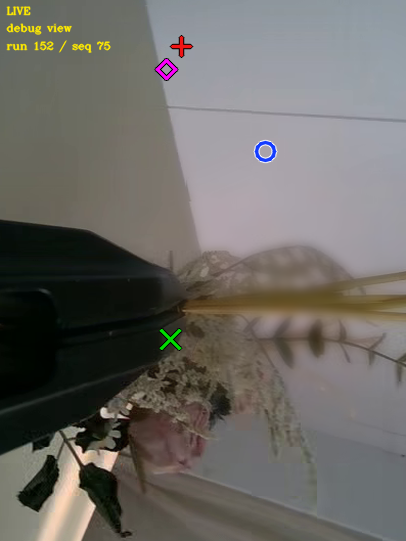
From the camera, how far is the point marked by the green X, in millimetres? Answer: 81
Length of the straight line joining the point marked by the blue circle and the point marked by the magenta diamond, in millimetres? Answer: 206
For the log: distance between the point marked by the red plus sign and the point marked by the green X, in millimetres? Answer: 599
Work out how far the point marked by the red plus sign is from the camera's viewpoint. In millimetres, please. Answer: 576
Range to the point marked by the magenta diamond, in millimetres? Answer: 611
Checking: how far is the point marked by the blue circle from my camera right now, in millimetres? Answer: 677
